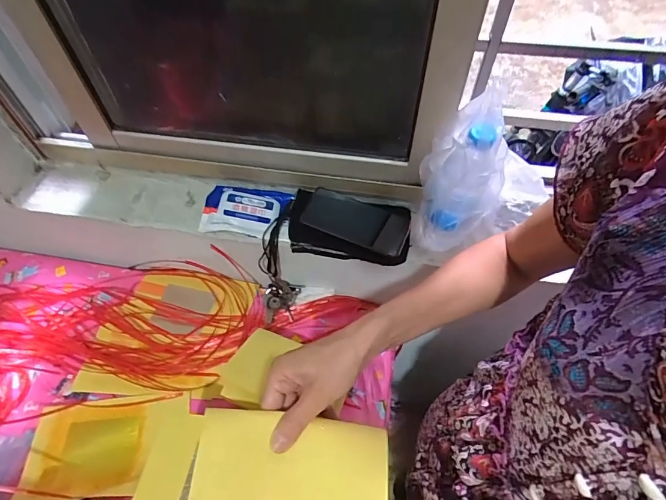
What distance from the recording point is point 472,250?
17.18 inches

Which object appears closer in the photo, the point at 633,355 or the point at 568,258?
the point at 633,355

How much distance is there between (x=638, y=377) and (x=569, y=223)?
142 millimetres

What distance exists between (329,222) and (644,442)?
54.5 cm

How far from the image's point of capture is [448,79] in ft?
1.772

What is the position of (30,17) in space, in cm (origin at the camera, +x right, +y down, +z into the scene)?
(-40.9, -31.4, 52.8)

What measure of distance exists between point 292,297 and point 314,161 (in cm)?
24.6

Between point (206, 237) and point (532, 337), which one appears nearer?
point (532, 337)

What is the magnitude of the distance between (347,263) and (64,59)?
0.519 meters

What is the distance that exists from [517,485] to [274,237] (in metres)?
0.472

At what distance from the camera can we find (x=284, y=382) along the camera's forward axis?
0.355 meters

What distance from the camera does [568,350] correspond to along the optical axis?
0.805 ft

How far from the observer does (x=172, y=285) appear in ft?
2.478

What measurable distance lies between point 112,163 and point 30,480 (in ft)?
1.704

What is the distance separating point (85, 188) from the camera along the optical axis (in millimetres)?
732

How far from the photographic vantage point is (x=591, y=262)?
241mm

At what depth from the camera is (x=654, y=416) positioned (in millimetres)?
200

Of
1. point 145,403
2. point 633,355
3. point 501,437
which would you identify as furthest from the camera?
point 145,403

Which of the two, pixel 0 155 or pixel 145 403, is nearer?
pixel 145 403

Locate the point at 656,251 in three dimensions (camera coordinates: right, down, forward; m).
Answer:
(0.176, 0.001, 0.213)

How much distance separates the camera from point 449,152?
1.567ft

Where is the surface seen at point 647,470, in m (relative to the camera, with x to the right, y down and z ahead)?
(0.162, 0.114, 0.202)

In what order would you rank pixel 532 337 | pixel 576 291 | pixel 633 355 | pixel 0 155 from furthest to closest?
1. pixel 0 155
2. pixel 532 337
3. pixel 576 291
4. pixel 633 355
